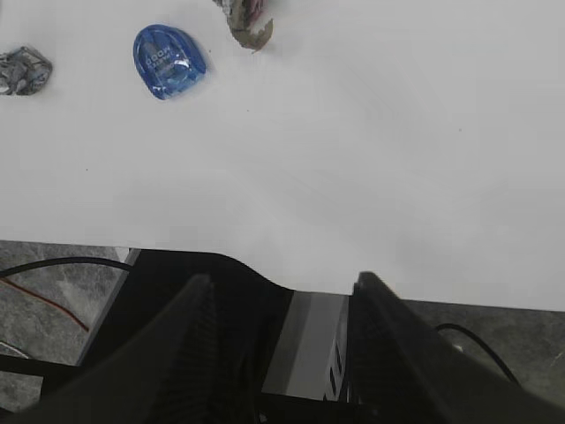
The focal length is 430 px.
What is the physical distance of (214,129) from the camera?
281 millimetres

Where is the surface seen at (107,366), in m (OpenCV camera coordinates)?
(-0.031, 0.029, 0.075)

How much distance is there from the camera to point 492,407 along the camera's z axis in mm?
62

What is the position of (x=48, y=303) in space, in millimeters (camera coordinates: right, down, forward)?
(-744, 338, 1374)

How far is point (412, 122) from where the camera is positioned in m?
0.26

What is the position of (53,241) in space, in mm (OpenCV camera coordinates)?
(-173, 34, 326)

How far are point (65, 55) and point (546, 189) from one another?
1.018 ft

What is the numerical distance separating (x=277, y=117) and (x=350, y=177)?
5.9cm

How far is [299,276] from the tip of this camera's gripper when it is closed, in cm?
18.0

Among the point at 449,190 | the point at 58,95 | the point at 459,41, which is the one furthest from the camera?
the point at 58,95

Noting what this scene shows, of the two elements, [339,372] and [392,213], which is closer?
[392,213]

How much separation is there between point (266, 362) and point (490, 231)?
1.489 ft

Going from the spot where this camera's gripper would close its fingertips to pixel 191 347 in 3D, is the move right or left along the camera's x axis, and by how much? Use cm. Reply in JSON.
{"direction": "left", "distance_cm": 1.9}

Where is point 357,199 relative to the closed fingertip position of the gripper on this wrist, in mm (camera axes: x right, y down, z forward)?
(47, -23, 156)

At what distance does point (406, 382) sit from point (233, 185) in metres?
0.23

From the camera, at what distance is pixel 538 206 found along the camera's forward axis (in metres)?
0.26

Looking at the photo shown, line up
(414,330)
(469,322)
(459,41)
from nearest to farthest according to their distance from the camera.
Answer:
(414,330), (459,41), (469,322)

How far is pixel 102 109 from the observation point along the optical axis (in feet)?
0.96

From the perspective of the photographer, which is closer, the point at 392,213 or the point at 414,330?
the point at 414,330

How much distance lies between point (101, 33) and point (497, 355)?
1.14 metres

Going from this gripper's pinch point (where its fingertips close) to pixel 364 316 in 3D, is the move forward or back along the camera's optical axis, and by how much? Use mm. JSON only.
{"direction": "back", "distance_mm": 19}

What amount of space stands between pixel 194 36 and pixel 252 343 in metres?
0.47

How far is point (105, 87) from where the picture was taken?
28.7 centimetres

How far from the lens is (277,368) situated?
0.64 meters

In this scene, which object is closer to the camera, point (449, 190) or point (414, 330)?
point (414, 330)

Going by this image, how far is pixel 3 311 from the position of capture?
56.04 inches

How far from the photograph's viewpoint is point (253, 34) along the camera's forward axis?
26.2cm
